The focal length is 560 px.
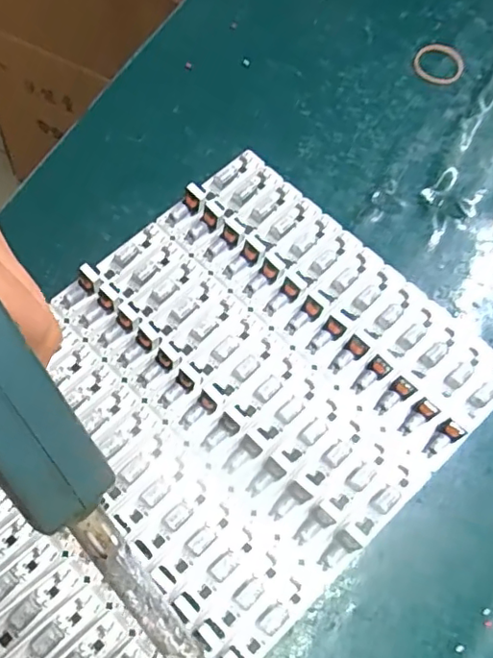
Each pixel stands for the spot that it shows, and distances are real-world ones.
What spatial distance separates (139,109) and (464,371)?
0.789ft

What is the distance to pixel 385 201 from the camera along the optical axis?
1.145 feet

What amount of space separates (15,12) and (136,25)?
9.14 inches

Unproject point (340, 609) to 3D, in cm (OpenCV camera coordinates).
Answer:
(4.1, 12.3, 24.0)

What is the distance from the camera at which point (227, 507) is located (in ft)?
0.831

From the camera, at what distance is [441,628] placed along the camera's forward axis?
24.2 cm

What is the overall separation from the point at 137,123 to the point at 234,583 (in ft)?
0.879

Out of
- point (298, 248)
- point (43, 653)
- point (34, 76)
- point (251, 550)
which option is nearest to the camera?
point (43, 653)

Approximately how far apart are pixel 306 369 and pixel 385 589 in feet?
0.358

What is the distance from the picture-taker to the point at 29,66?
0.887 metres

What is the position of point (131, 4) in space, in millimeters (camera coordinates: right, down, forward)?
(-137, -364, 681)

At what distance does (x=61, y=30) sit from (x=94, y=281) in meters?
0.627

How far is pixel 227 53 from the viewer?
389mm

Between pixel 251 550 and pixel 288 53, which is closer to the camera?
pixel 251 550

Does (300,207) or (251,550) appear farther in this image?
(300,207)

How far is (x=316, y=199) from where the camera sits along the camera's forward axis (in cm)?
34.2

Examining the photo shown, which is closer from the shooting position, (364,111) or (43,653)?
(43,653)

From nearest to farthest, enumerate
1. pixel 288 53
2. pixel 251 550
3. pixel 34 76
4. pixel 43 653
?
1. pixel 43 653
2. pixel 251 550
3. pixel 288 53
4. pixel 34 76

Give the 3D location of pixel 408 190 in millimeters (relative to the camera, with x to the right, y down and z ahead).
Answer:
(90, -77, 355)

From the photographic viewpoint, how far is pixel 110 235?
314 millimetres

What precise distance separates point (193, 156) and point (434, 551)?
24.9cm

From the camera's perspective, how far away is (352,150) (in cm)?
36.3

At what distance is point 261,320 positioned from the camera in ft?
0.989
